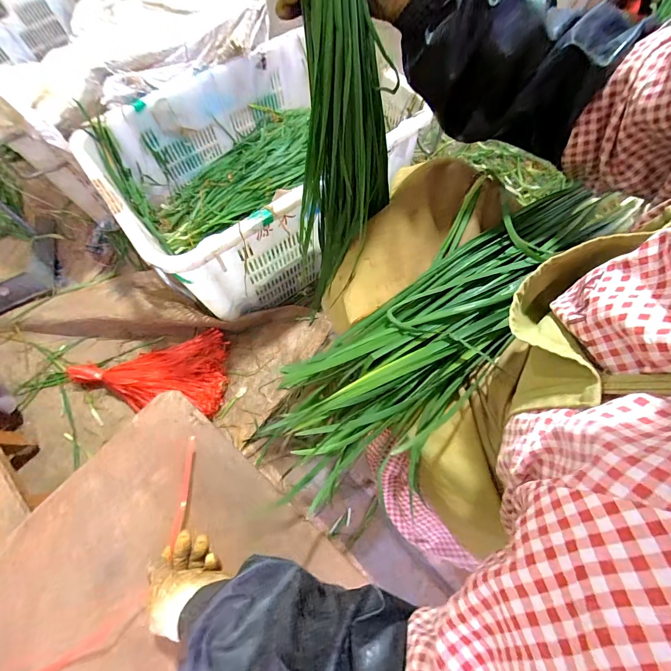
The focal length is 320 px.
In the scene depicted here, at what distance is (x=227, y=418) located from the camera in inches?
30.47

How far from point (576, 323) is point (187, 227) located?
0.795 m

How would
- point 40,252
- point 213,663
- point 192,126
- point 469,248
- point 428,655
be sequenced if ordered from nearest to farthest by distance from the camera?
point 428,655 < point 213,663 < point 469,248 < point 192,126 < point 40,252

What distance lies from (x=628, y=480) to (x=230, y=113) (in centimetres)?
104.2

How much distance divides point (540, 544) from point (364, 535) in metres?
0.620

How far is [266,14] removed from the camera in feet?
2.713

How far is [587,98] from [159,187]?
0.865 meters

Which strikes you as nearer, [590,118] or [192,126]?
[590,118]

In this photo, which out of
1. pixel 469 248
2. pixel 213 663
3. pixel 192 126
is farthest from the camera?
pixel 192 126

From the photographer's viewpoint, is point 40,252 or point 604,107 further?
point 40,252

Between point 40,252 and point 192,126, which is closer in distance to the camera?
point 192,126

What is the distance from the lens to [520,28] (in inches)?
11.33

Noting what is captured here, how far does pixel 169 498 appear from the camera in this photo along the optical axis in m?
0.424

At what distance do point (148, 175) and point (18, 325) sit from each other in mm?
523

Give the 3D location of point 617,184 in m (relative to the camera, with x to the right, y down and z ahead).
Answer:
(0.259, -0.139, 0.299)

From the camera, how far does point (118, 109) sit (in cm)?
69.9

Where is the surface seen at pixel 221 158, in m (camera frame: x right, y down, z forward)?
(-0.316, -0.490, 0.901)

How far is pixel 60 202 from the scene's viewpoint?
98.5cm

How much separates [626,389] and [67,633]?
587 mm

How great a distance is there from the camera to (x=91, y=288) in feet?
2.894

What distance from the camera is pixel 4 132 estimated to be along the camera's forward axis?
68.6 centimetres

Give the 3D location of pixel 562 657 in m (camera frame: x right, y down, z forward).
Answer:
(0.079, 0.113, 0.113)

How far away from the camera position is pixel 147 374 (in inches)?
30.69
